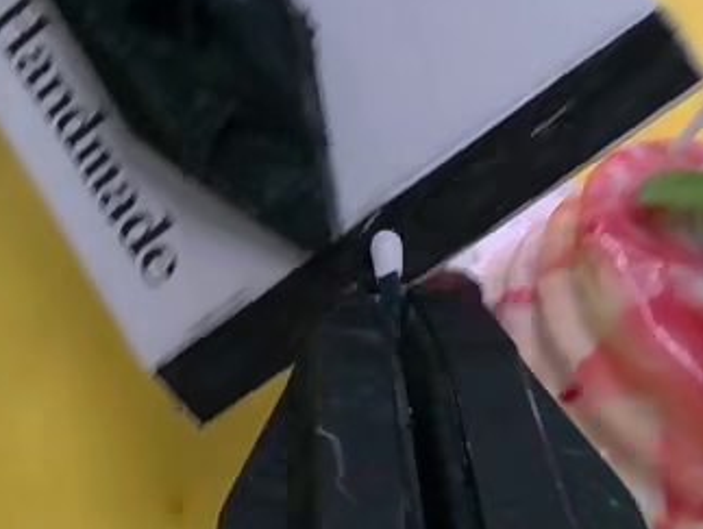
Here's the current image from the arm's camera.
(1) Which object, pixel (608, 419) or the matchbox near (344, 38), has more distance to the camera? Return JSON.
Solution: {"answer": "pixel (608, 419)"}
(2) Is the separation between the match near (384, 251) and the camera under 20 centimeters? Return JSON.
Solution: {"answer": true}
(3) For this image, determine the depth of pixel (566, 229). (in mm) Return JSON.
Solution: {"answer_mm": 193}
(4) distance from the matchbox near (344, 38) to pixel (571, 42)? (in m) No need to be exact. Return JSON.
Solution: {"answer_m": 0.03}
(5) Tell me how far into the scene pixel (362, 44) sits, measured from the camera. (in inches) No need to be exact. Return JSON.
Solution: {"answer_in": 4}
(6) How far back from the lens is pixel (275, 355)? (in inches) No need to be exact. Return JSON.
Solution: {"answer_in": 5}
